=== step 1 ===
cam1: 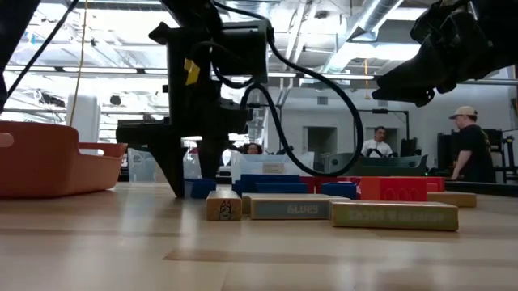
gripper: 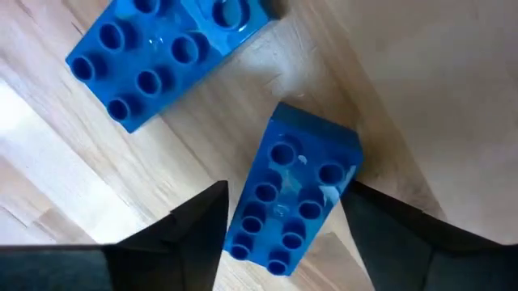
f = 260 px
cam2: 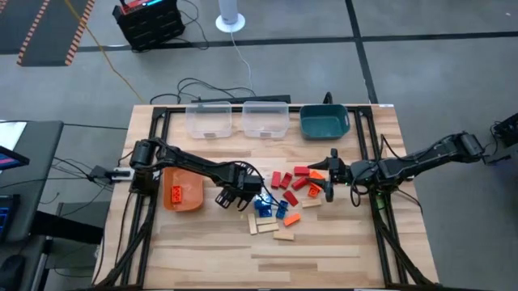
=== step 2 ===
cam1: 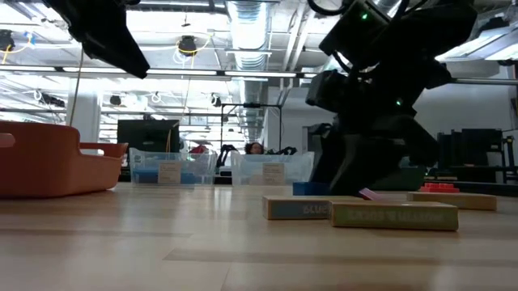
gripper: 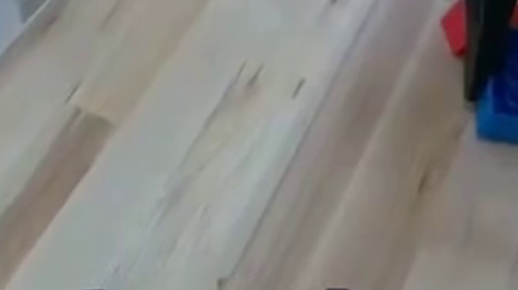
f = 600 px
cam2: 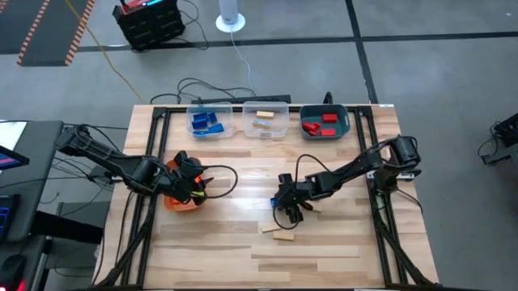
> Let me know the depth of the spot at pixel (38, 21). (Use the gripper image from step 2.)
It's roughly 38.9 centimeters from the lens.
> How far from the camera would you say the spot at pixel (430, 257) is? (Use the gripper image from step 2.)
It's about 30.7 centimeters away.
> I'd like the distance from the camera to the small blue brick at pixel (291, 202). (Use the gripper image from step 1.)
8.9 centimeters or so.
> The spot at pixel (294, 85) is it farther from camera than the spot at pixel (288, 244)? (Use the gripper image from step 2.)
yes
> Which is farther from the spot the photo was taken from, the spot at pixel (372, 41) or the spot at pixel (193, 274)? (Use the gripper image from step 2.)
The spot at pixel (372, 41), I'd say.
